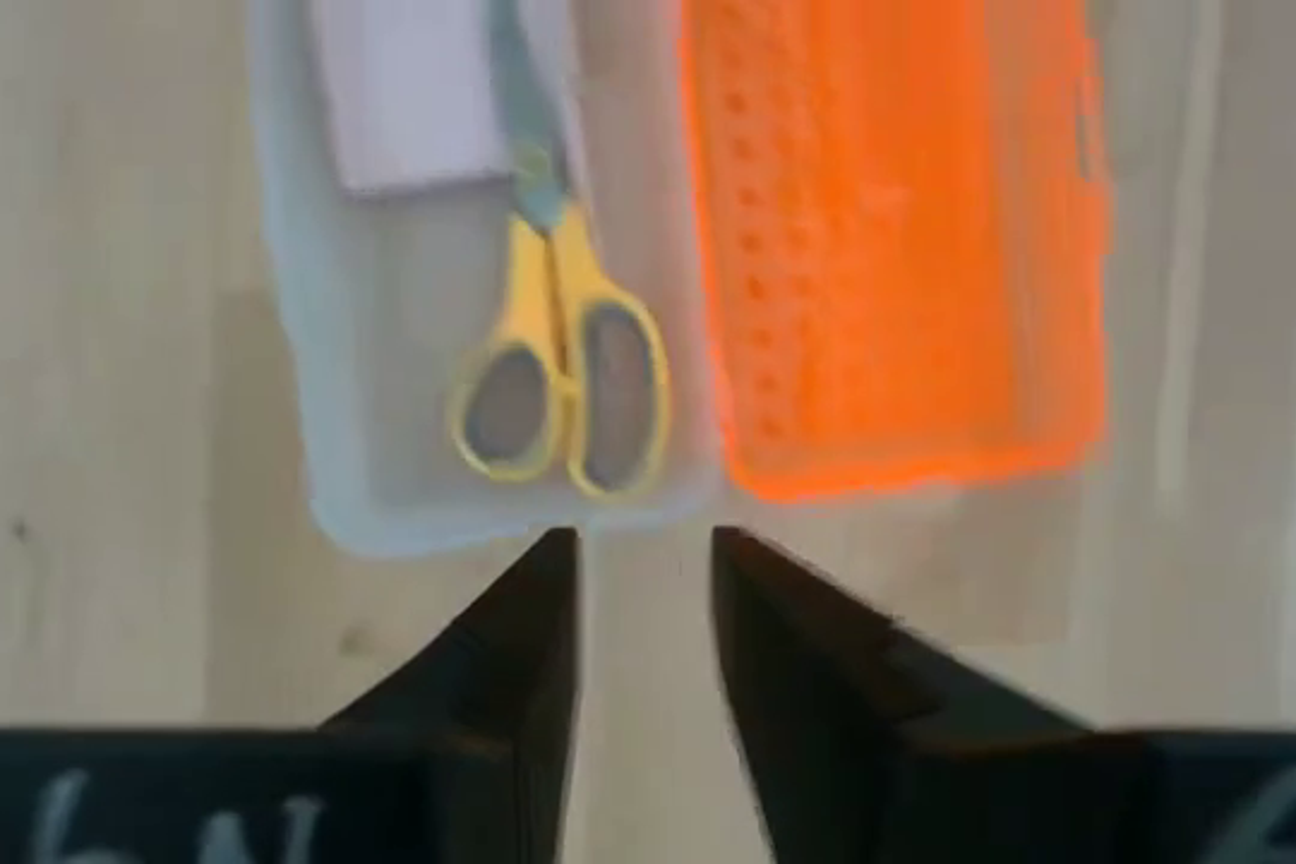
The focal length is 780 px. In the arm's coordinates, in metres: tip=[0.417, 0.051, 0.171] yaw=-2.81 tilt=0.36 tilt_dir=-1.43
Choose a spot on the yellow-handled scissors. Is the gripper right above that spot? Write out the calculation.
Yellow-handled scissors: pixel (562, 380)
Going straight down, the gripper lands at: (560, 482)
Error right in the picture ≈ 0.001 m
Error up in the picture ≈ 0.036 m
Picture right, in the arm's axes = (cos(yaw), sin(yaw)) = (cos(-2.81), sin(-2.81)) = (-0.946, -0.326)
Picture up, in the arm's axes = (-sin(yaw), cos(yaw)) = (0.326, -0.946)
Move = error right × picture right + error up × picture up = 0.001 × (-0.946, -0.326) + 0.036 × (0.326, -0.946) = (0.011, -0.034) m
Goal = tip + move = (0.417, 0.051) + (0.011, -0.034) = (0.428, 0.017) m
Distance to move = √(0.011² + (-0.034)²) = 0.036 m
Lined up (within 0.02 m)? 0.036 ≥ 0.02, so no
